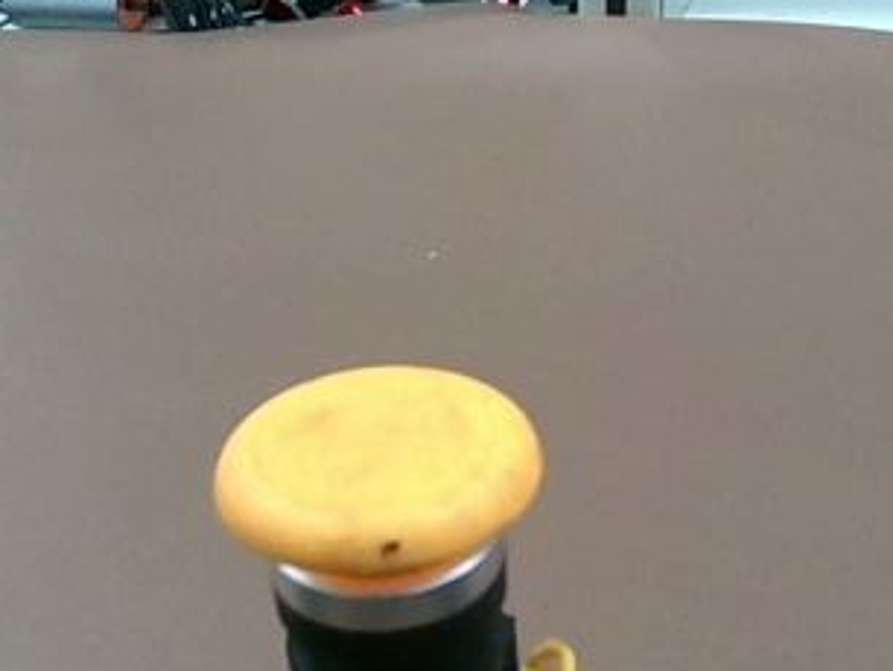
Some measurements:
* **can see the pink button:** no
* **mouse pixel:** not found
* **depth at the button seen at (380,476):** 5 in
